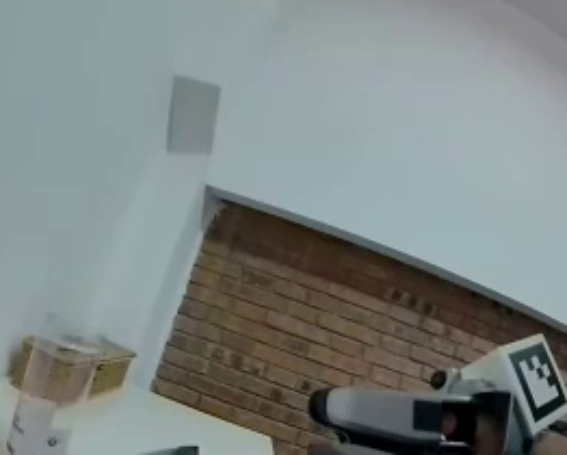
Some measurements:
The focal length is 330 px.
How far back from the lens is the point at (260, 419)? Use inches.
~38 in
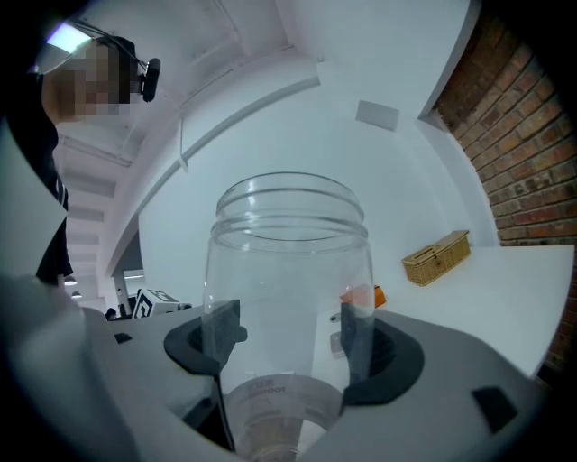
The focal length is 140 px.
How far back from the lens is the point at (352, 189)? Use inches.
~24 in
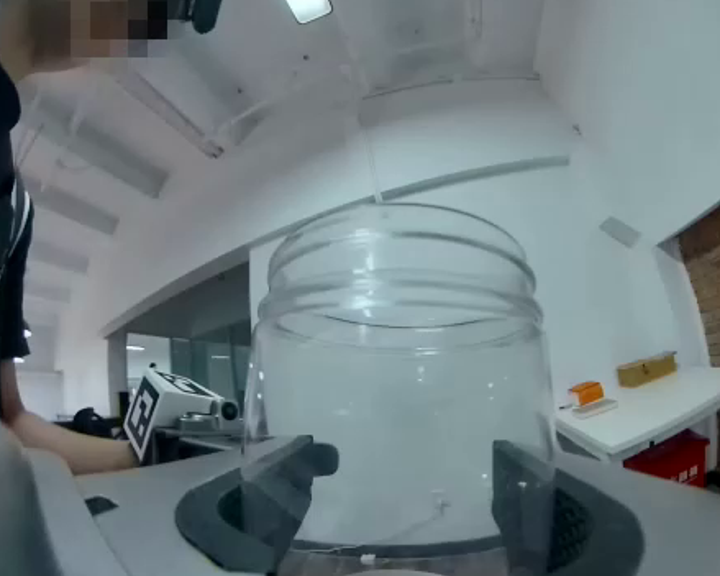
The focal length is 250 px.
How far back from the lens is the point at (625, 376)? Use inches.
~28 in
